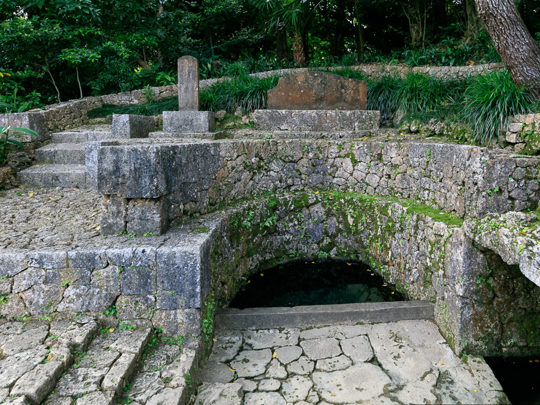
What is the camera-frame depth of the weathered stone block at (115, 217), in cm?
349.0
